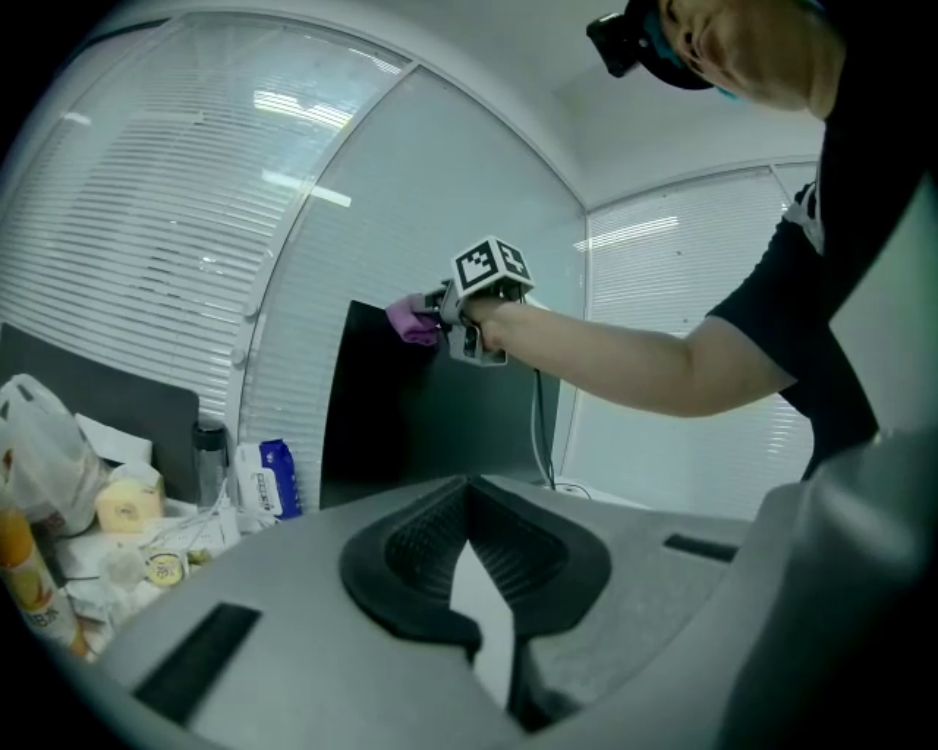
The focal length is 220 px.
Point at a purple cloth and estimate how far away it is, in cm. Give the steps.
Position in the image: (418, 328)
Opposite edges: (400, 301), (426, 345)
Size in the image = √((426 - 400)² + (345 - 301)²) = 51 px
Actual size ≈ 9.1 cm
Distance from the camera = focal length · actual size / size in the image = 220 · 9.1 / 51 = 39.3 cm
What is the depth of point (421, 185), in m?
0.537
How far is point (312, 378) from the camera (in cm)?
40.9
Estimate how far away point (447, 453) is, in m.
0.431
